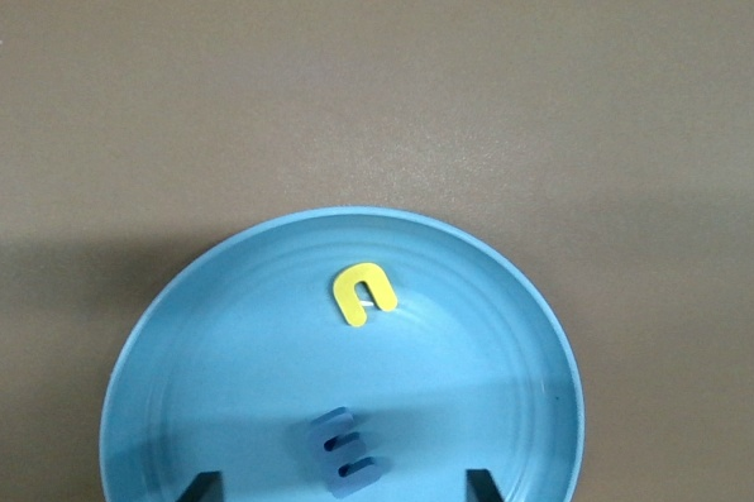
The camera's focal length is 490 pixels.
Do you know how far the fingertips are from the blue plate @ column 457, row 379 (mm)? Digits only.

79

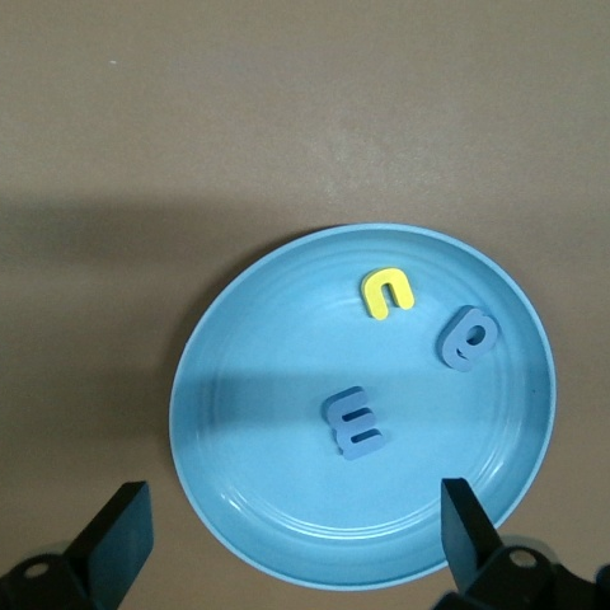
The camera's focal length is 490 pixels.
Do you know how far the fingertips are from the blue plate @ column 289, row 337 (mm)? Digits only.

99

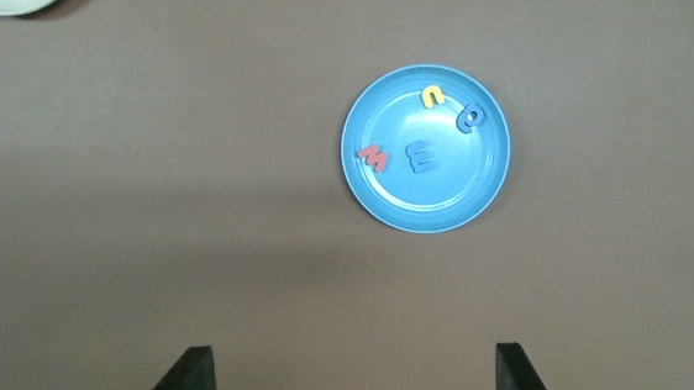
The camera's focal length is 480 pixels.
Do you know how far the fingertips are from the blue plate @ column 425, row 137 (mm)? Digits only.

433

